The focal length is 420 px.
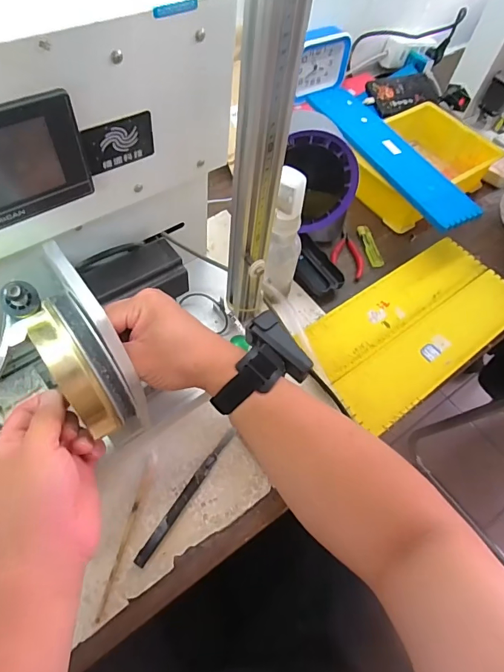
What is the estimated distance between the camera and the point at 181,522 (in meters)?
0.44

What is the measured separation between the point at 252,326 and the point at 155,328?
0.10m

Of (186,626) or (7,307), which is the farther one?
(186,626)

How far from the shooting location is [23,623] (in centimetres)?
26.2

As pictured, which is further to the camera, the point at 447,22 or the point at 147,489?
the point at 447,22

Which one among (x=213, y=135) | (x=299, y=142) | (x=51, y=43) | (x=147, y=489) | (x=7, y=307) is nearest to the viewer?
(x=51, y=43)

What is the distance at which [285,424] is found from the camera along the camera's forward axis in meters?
0.36

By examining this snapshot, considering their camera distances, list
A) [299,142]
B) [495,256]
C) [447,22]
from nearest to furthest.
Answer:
1. [299,142]
2. [495,256]
3. [447,22]

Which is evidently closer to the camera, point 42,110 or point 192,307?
point 42,110

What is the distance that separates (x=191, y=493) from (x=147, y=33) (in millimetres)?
410

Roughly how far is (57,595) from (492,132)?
973 mm

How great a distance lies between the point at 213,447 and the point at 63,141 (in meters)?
0.34

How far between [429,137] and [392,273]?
12.89 inches

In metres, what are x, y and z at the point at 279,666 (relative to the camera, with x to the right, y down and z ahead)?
(0.031, 0.366, 0.466)

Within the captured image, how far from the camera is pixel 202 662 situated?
0.46m

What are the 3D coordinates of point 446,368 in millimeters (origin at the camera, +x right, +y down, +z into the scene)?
(257, 43, 550)

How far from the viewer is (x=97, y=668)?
42.1 centimetres

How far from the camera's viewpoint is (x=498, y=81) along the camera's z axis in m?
0.74

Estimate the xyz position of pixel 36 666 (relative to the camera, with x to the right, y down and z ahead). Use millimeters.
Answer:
(-133, 203, 259)

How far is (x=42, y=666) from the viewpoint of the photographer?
10.27 inches

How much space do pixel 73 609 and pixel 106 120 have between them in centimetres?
35.2

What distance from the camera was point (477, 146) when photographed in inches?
28.02

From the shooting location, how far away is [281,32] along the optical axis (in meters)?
0.26
